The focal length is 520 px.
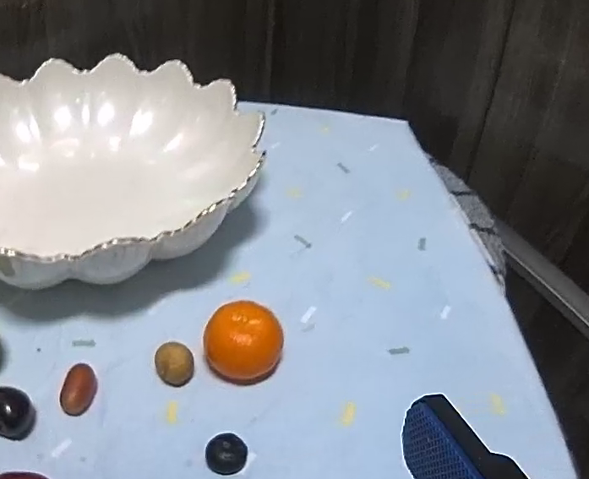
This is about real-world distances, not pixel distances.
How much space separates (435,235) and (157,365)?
238mm

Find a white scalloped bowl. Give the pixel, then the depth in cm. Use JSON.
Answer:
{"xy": [72, 182], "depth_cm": 40.1}

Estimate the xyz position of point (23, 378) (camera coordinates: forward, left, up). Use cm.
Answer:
(26.0, 15.2, -8.1)

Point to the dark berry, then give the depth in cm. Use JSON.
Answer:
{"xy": [226, 454], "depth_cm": 23.9}

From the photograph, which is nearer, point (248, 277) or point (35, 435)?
point (35, 435)

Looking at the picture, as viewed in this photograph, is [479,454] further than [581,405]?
No

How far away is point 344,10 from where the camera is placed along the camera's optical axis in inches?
23.92

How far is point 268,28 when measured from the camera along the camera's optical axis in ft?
2.42

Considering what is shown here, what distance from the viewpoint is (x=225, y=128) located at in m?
0.41

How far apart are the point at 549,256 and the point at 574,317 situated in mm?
65

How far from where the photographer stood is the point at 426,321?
33.4 cm

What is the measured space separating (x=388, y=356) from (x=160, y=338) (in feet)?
0.45

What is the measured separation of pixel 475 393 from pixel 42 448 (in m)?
0.24

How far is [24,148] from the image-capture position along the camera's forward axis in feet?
1.36

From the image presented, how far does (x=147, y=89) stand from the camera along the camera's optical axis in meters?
0.45

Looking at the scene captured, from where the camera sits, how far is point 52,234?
34.7cm

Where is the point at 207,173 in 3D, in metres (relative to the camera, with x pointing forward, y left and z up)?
(0.409, 0.069, 0.053)

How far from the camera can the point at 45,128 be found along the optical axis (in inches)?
16.87

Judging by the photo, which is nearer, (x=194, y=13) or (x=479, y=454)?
(x=479, y=454)
